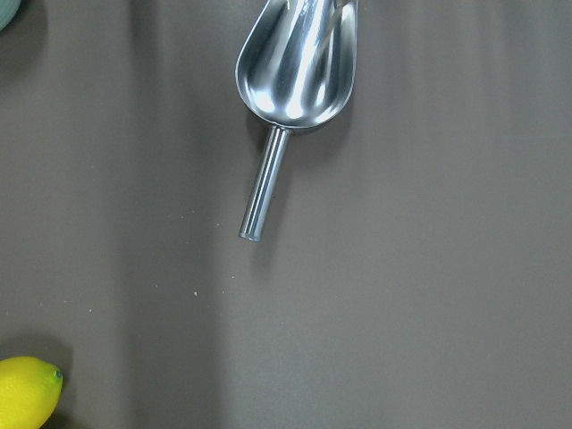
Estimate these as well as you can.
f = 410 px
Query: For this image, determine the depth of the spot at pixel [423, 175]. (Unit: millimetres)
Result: ~388 mm
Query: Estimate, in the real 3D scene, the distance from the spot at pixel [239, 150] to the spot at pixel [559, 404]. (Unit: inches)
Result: ~15.2 in
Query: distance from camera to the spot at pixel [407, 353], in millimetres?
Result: ~388 mm
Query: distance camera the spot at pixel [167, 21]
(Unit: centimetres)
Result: ~38.6 cm
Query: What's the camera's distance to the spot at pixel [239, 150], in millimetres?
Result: ~386 mm
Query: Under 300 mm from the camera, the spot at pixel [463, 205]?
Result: no
